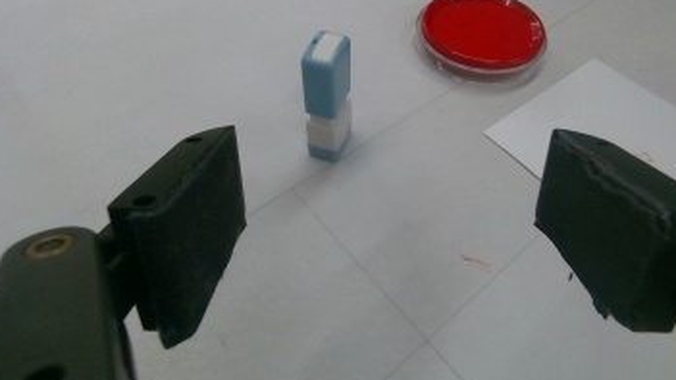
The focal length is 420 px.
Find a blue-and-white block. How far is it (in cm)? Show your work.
Position in the image: (326, 58)
Opposite edges: (325, 31), (325, 116)
Apparent size = 116 − 31 = 85 px
Physical size ≈ 3.5 cm
Depth = focal length × physical size ÷ apparent size = 420 × 3.5 ÷ 85 = 17.3 cm
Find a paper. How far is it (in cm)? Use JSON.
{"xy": [594, 103], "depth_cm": 24.0}
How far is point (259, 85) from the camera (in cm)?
23.9
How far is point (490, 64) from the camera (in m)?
0.23
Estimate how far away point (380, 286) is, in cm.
17.4
